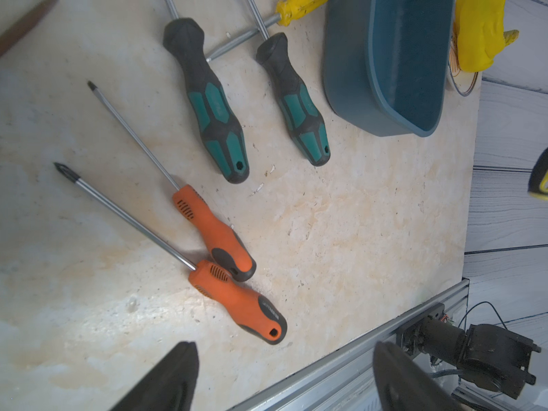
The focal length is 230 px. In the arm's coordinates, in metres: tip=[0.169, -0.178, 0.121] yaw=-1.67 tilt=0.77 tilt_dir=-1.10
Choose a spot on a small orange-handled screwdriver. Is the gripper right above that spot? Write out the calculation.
Small orange-handled screwdriver: at (256, 315)
Spot straight below the gripper: (197, 281)
Error right in the picture ≈ 0.040 m
Error up in the picture ≈ -0.032 m
Picture right, in the arm's axes = (cos(yaw), sin(yaw)) = (cos(-1.67), sin(-1.67)) = (-0.099, -0.995)
Picture up, in the arm's axes = (-sin(yaw), cos(yaw)) = (0.995, -0.099)
Move = error right · picture right + error up · picture up = 0.040 · (-0.099, -0.995) + (-0.032) · (0.995, -0.099) = (-0.036, -0.037) m
New position = tip + move = (0.169, -0.178) + (-0.036, -0.037) = (0.133, -0.215) m
Distance to move = √((-0.036)² + (-0.037)²) = 0.052 m
Lined up (within 0.02 m)? 0.052 ≥ 0.02, so no
